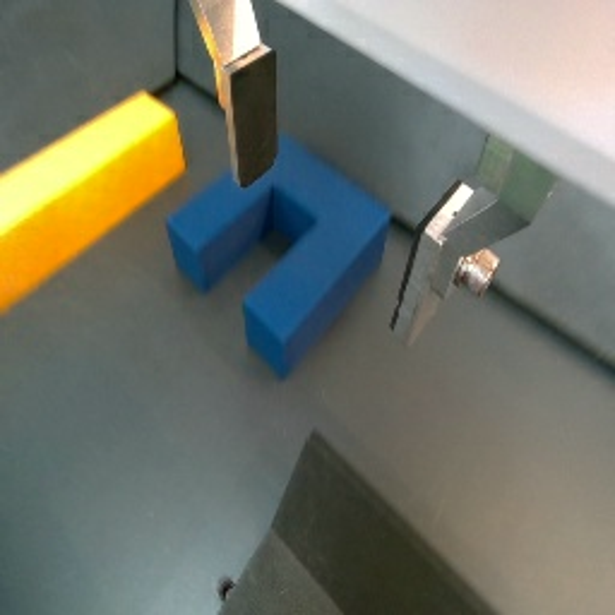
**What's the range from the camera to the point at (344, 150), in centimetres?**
Roughly 29 cm from the viewpoint.

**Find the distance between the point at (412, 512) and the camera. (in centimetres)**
It's about 18 cm away.

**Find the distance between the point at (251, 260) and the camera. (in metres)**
Roughly 0.26 m.

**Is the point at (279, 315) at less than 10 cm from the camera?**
nope

